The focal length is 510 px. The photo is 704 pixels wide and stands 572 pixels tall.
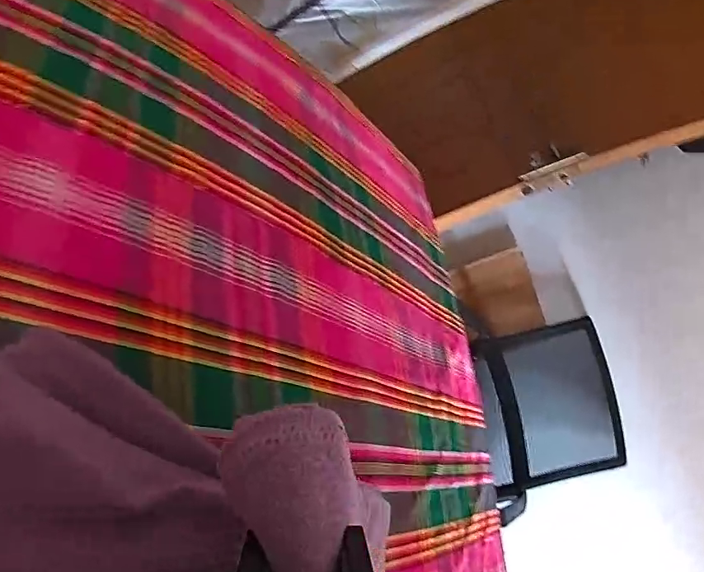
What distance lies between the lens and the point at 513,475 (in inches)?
50.78

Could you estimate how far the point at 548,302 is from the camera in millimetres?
1478

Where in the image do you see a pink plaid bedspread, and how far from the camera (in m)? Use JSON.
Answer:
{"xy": [82, 176], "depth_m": 0.252}

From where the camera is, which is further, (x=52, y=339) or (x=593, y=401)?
(x=593, y=401)

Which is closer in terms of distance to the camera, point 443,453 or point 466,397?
point 443,453

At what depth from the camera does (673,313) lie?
1.257 m

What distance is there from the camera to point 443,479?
19.54 inches

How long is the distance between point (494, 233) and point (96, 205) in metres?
1.510

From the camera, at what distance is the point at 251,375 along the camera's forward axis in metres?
0.308

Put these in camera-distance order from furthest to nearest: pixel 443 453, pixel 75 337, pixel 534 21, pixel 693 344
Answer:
pixel 534 21 → pixel 693 344 → pixel 443 453 → pixel 75 337

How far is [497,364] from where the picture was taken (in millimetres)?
1404

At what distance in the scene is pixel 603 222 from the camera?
1.446 metres

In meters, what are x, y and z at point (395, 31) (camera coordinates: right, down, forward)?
(0.185, -1.021, 1.821)

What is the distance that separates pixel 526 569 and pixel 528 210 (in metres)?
1.123

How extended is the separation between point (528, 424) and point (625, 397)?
0.303 metres

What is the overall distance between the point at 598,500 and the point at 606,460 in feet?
0.424

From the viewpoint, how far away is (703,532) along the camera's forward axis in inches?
40.05

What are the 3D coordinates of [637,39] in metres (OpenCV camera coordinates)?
(0.823, -0.769, 1.180)
